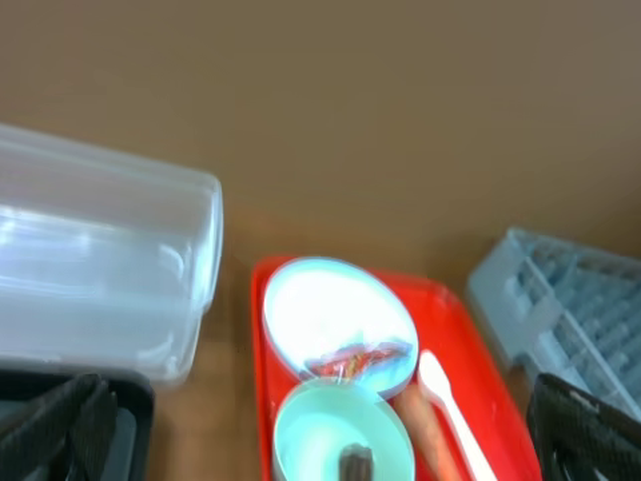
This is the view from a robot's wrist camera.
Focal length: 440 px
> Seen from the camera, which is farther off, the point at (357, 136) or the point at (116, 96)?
The point at (357, 136).
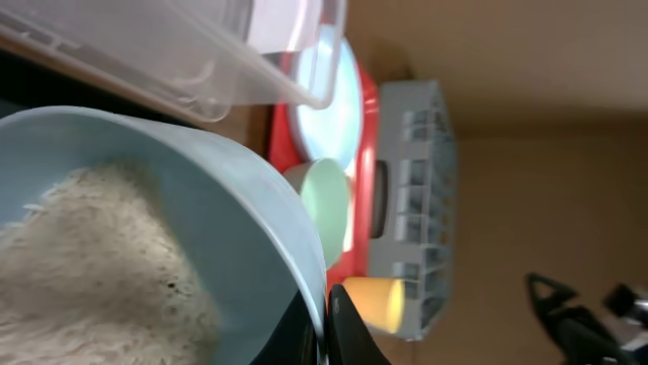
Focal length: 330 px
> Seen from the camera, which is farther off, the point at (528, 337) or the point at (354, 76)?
The point at (528, 337).
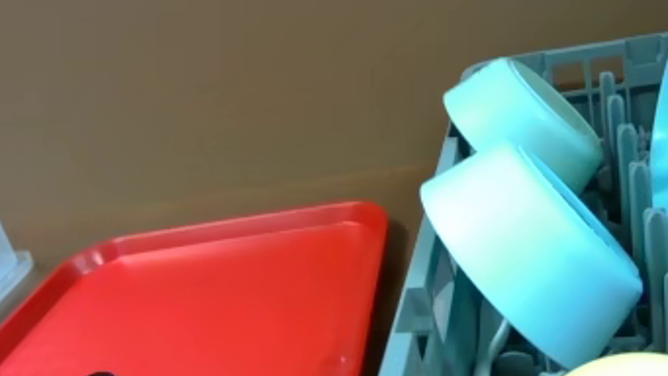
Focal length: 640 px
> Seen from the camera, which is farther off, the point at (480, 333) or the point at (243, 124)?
The point at (243, 124).
